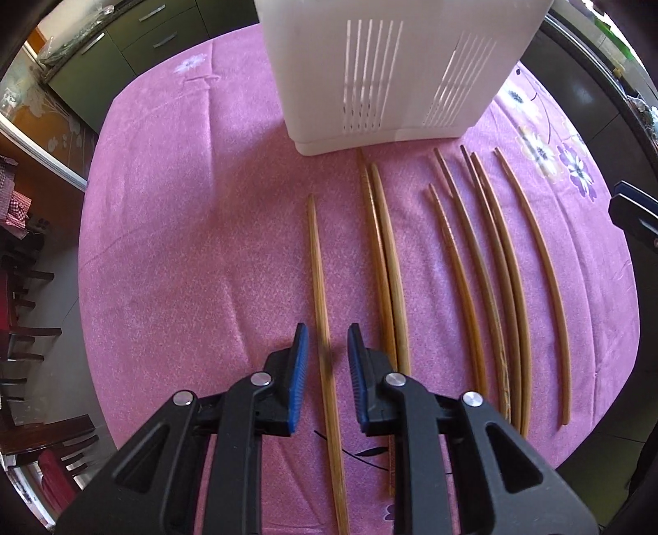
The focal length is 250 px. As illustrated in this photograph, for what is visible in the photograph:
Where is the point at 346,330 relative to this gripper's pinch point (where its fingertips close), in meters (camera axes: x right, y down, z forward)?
(0.011, -0.002, 0.003)

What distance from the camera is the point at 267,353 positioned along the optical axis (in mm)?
131

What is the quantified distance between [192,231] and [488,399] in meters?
0.220

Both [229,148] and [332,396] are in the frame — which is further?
[229,148]

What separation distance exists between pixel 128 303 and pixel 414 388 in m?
0.183

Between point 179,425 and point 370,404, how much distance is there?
0.060 m

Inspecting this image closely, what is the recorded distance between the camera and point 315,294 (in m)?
0.135

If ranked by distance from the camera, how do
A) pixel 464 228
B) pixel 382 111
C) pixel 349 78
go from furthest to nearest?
pixel 464 228 → pixel 382 111 → pixel 349 78

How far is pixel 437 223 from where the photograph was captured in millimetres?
144

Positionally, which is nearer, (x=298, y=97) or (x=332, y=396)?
(x=298, y=97)

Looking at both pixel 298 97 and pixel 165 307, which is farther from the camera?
pixel 165 307

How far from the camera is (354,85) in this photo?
97 millimetres

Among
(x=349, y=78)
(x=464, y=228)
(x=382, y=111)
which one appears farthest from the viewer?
(x=464, y=228)

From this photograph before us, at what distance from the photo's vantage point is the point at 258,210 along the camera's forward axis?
0.148 metres

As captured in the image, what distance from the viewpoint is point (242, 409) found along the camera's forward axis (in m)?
0.064

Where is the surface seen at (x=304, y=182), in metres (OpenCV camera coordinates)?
(-0.014, -0.054, 0.150)

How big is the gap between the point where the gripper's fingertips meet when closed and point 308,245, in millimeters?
51

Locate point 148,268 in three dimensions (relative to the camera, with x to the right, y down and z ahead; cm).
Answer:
(-12.2, -0.1, 14.3)

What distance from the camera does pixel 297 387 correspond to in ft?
0.266

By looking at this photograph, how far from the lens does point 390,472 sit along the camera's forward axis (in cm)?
11.5

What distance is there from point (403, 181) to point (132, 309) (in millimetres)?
203

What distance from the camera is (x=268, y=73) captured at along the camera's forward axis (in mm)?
176

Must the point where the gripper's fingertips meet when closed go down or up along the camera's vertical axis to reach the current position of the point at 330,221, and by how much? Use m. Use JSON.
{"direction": "up", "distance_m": 0.063}

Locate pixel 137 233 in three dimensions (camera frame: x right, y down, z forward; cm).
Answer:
(-14.0, -2.7, 14.8)

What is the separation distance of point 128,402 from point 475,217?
0.278 metres

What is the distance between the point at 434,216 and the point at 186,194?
6.54 inches

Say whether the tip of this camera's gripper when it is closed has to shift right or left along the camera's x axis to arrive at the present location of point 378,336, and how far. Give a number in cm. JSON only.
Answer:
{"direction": "right", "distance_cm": 2.8}
